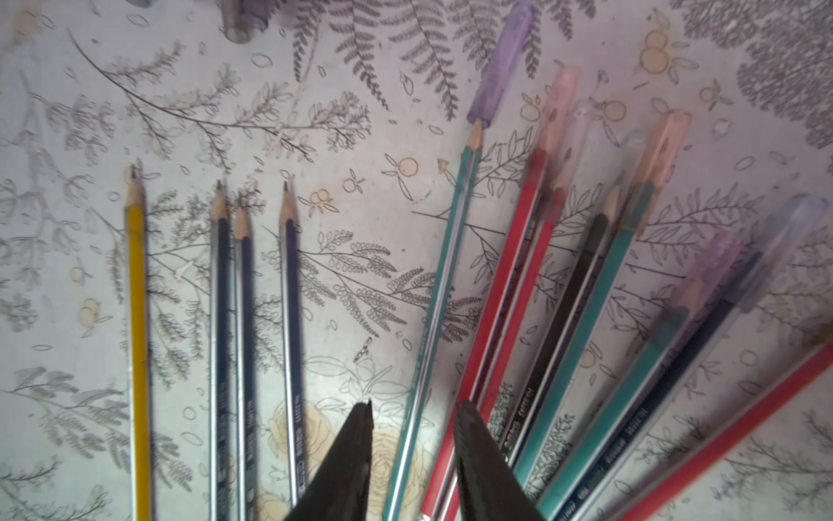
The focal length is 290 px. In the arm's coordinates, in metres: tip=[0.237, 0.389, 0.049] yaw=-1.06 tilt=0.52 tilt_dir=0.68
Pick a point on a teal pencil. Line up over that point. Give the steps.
Teal pencil: at (664, 145)
Spot straight below the gripper: (420, 385)
Offset right in the image ≈ 0.095 m
Offset up in the image ≈ 0.092 m
Image right, in the arm's axes = (cos(yaw), sin(yaw)) = (cos(-1.06), sin(-1.06)) = (0.489, -0.872)
Image up, in the arm's axes = (-sin(yaw), cos(yaw)) = (0.872, 0.489)
Move = offset right × image right + offset up × image up = 0.095 × (0.489, -0.872) + 0.092 × (0.872, 0.489) = (0.127, -0.038) m
New position = tip + move = (0.237, 0.389) + (0.127, -0.038) = (0.364, 0.351) m
Distance to move = √(0.127² + (-0.038)²) = 0.133 m
Lined up before the move (within 0.02 m)? 0.133 ≥ 0.02, so no
